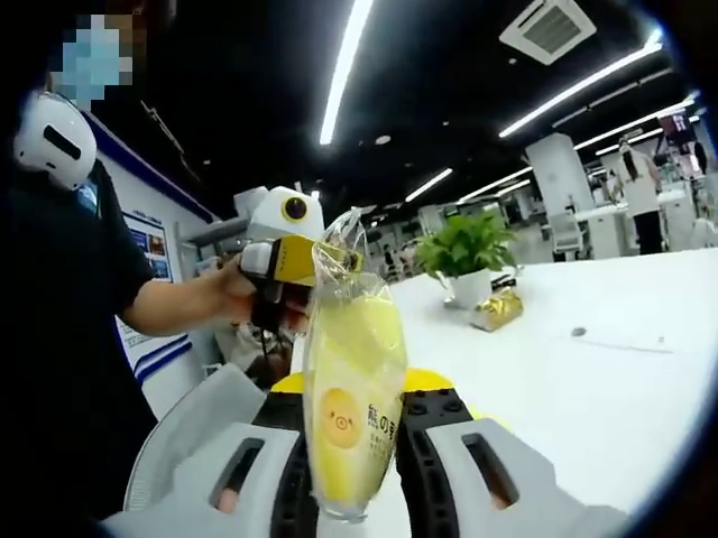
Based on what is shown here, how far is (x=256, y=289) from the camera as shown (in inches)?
8.20

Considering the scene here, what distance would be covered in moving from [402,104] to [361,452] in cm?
333.7

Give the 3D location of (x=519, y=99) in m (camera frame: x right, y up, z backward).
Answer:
(2.475, 2.577, -2.363)

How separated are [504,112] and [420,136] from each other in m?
1.58

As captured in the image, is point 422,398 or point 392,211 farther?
point 392,211

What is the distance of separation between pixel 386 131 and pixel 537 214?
3574 millimetres

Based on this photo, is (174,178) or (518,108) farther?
(518,108)

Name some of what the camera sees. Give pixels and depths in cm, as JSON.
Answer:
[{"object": "soft yellow block", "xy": [349, 404], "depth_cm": 6.8}, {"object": "potted plant", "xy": [469, 256], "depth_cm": 69.6}]

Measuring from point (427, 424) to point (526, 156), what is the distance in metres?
5.96

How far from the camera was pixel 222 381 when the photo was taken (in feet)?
1.18

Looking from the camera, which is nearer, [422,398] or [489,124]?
[422,398]

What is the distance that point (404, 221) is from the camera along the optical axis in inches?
203.81

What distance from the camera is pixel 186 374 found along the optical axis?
4.844ft

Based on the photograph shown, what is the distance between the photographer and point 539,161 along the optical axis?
3.72 metres

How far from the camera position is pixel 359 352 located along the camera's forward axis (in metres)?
0.08

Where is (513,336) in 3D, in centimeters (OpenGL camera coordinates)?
(35.7, -16.8, -45.3)

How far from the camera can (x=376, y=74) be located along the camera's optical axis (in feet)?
6.41

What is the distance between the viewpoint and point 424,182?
16.127ft
